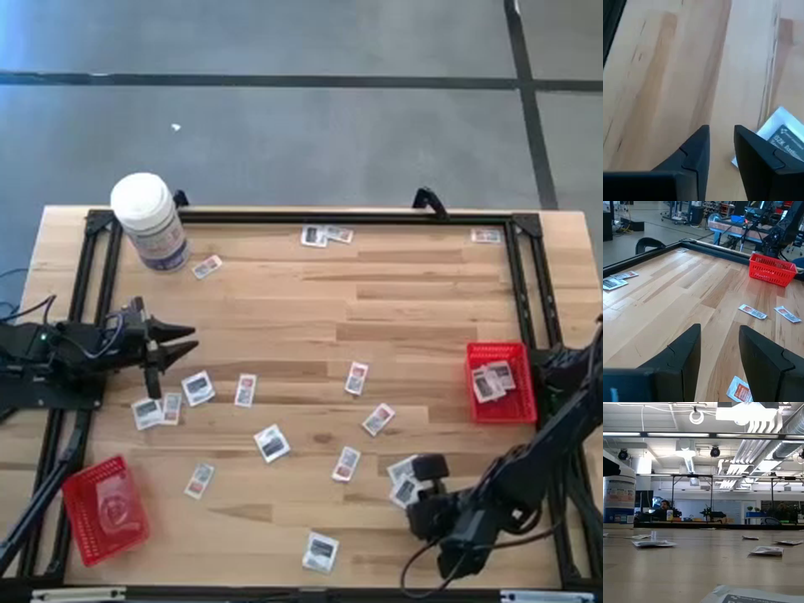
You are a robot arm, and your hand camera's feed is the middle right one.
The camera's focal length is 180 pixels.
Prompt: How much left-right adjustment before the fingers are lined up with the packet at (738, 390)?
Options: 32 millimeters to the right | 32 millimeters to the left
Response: 32 millimeters to the right

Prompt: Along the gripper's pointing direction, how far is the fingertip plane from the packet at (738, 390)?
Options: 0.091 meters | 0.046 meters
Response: 0.091 meters

